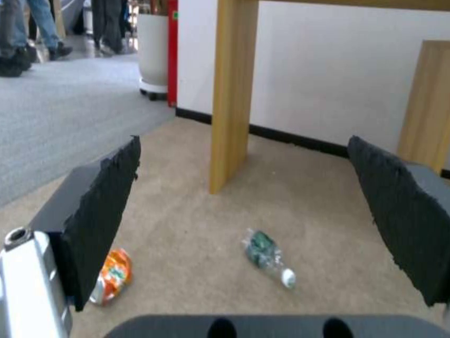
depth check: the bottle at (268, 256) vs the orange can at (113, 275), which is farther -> Comparing the orange can at (113, 275) and the bottle at (268, 256), the more distant object is the bottle.
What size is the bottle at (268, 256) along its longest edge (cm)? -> The true length of the bottle at (268, 256), not its pixel size, is 15.7 centimeters.
